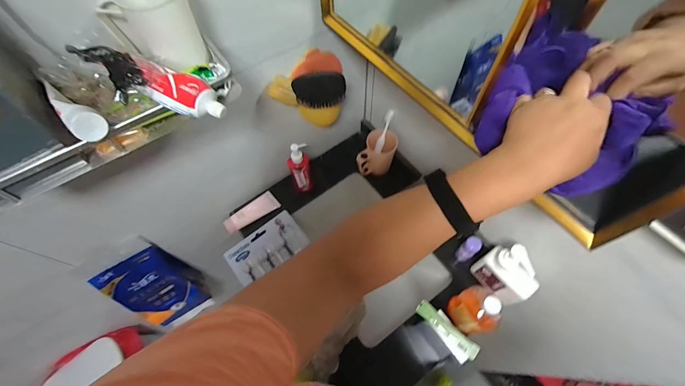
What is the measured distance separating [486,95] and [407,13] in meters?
0.465

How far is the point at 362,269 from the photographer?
0.341 meters

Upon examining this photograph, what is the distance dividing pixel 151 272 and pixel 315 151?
53.6 centimetres

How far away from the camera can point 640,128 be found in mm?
343

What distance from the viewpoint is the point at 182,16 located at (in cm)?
39.6

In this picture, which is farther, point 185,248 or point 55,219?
point 185,248

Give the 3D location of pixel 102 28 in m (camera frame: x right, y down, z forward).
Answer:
(-0.291, -0.200, 0.378)

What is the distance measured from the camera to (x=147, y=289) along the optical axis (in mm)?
827

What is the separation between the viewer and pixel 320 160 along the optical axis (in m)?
0.943

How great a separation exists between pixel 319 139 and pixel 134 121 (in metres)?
0.516

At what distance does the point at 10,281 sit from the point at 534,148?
91.7cm

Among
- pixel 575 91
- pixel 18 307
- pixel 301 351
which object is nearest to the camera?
pixel 301 351

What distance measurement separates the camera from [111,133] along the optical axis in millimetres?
372

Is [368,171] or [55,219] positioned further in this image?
[368,171]

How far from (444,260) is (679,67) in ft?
2.021

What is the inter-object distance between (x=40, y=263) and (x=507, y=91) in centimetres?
88.1

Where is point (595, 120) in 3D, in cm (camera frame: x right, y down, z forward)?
(25.1, -7.2, 31.6)

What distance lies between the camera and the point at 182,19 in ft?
1.318

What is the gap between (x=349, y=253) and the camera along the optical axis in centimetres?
34.1

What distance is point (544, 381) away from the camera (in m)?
1.325

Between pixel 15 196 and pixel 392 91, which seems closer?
pixel 15 196

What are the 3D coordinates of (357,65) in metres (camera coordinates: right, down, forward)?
(0.035, -0.298, 0.737)

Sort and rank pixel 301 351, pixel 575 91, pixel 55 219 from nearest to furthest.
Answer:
pixel 301 351 < pixel 575 91 < pixel 55 219
